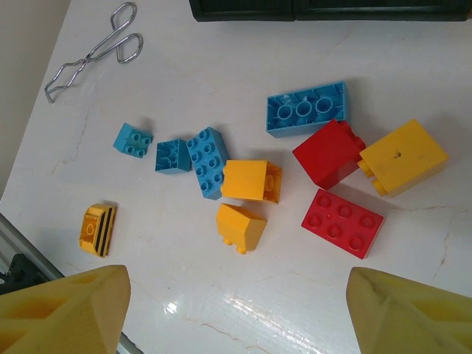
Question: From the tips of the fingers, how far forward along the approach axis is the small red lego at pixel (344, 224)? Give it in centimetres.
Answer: 10 cm.

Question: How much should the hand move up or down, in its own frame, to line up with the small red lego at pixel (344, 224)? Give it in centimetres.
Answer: Down 5 cm.

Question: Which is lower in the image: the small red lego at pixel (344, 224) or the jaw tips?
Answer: The jaw tips.

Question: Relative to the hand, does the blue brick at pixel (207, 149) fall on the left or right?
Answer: Left.

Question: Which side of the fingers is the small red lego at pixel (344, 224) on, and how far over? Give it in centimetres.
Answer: Right 7 cm.

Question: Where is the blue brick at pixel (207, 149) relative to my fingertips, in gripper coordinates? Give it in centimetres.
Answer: Left 3 cm, down 3 cm, forward 19 cm.

